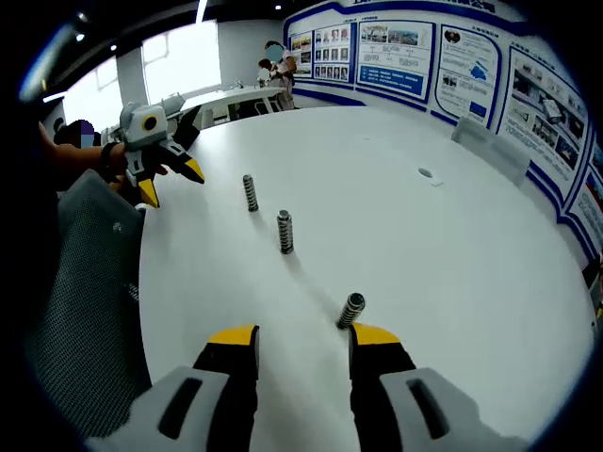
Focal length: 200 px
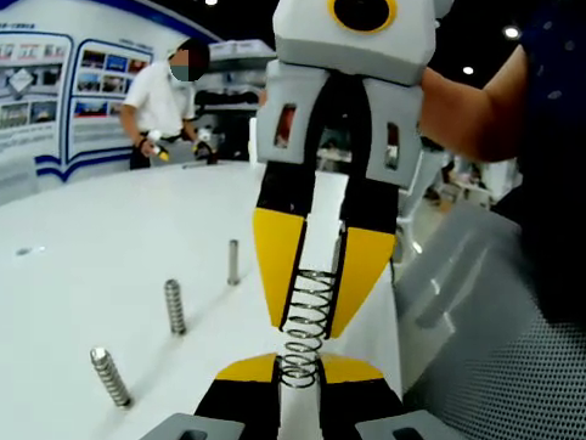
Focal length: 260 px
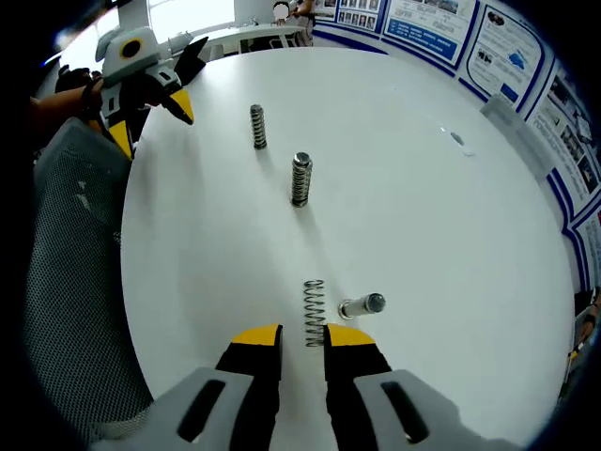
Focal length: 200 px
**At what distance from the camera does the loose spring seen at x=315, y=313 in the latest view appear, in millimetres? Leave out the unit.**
145

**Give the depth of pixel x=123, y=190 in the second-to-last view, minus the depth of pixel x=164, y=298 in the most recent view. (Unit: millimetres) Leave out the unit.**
588

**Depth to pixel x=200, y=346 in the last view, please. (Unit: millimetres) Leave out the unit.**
125

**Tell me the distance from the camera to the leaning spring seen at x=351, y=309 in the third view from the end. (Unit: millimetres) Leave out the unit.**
139

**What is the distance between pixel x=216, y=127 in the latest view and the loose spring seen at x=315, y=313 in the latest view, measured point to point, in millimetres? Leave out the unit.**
276

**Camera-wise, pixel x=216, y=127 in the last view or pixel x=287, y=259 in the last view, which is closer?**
pixel x=287, y=259 in the last view

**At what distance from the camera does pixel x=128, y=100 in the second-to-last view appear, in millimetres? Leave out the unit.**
1089

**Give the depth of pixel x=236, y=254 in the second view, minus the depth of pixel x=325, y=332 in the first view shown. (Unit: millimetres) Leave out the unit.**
129

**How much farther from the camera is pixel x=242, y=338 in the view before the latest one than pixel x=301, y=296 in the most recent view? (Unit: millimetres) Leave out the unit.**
77

